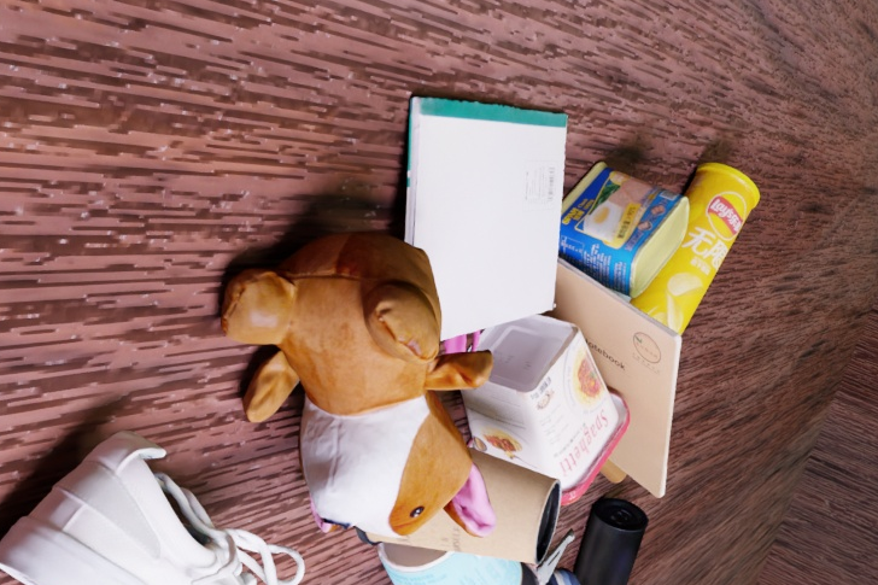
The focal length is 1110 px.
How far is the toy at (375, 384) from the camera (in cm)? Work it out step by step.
Edge pixels: (369, 231), (369, 534)
Real size parallel to the image plane ≈ 17.0 cm
Apparent size = 534 - 231 = 303 px
Distance from the camera = focal length * real size / apparent size = 1110 * 17.0 / 303 = 62.3 cm
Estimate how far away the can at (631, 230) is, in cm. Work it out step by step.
Edge pixels: (563, 199), (672, 254)
Real size parallel to the image plane ≈ 10.0 cm
Apparent size = sqrt((672 - 563)^2 + (254 - 199)^2) = 122 px
Distance from the camera = focal length * real size / apparent size = 1110 * 10.0 / 122 = 91.0 cm
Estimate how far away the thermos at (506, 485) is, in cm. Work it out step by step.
Edge pixels: (364, 534), (541, 559)
Real size parallel to the image plane ≈ 12.4 cm
Apparent size = sqrt((541 - 364)^2 + (559 - 534)^2) = 179 px
Distance from the camera = focal length * real size / apparent size = 1110 * 12.4 / 179 = 76.9 cm
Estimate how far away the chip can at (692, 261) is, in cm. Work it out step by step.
Edge pixels: (737, 169), (652, 317)
Real size parallel to the image plane ≈ 17.3 cm
Apparent size = sqrt((737 - 652)^2 + (317 - 169)^2) = 171 px
Distance from the camera = focal length * real size / apparent size = 1110 * 17.3 / 171 = 112.3 cm
